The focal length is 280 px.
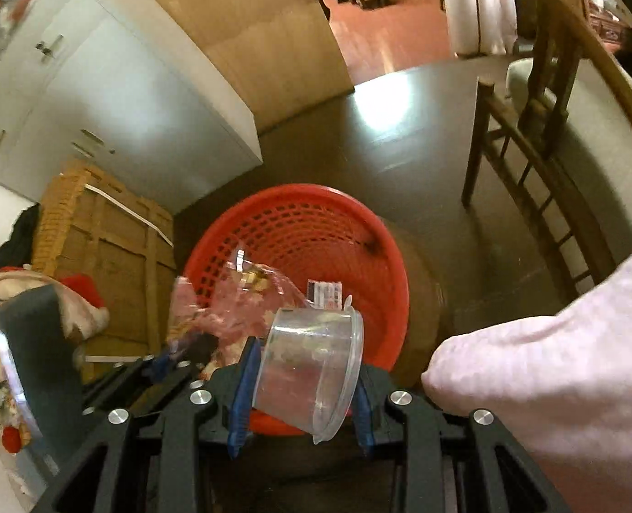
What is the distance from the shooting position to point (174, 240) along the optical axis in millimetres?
1088

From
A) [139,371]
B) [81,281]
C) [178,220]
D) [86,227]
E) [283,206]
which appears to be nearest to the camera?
[139,371]

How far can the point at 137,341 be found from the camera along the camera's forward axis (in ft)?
2.268

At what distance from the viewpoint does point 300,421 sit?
0.095 m

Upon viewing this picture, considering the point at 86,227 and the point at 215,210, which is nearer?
the point at 86,227

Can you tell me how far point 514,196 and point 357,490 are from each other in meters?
0.793

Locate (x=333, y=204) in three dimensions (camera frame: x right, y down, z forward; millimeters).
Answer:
(15, -45, 238)

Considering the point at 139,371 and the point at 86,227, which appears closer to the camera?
the point at 139,371

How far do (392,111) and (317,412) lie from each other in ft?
3.969

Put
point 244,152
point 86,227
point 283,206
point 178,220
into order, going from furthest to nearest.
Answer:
point 178,220
point 244,152
point 86,227
point 283,206

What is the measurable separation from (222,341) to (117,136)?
3.070 feet

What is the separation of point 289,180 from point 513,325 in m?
0.966

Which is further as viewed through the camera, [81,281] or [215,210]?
[215,210]

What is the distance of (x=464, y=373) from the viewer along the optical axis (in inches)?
5.96

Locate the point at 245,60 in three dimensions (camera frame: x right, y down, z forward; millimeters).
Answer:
(-294, -867, 985)

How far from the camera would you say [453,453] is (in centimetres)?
6.0

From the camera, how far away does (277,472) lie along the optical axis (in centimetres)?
62.8

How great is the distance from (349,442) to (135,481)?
71.6 cm

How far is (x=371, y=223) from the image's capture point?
0.212 metres

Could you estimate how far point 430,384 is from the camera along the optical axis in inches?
7.34

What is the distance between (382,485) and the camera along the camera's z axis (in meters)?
0.532

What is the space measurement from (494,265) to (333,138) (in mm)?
760

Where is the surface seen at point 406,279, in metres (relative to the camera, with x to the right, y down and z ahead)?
(0.064, 0.016, 0.191)
